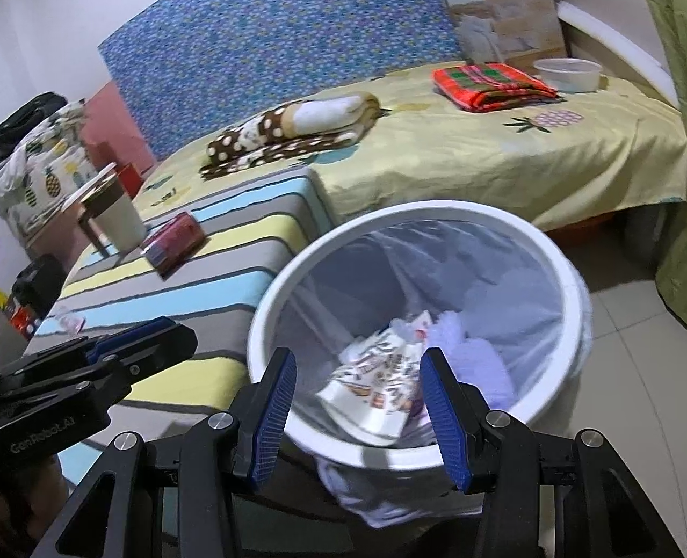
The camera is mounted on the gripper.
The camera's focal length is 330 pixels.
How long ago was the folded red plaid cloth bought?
The photo can't show when the plaid cloth was bought.
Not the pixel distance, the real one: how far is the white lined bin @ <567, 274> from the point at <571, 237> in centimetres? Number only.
82.1
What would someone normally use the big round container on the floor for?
It is normally used for collecting rubbish.
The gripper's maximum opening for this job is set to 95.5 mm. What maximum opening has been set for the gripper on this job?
The gripper's maximum opening is set to 95.5 mm.
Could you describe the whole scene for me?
A gripper with black and blue fingers is held in front of a white bin lined with a clear bag, which has some crumpled waste inside. To the left is a surface with a striped cover holding a mug and a reddish box-like item. Behind is a bed with a yellow patterned sheet, with folded fabrics and a bowl on it.
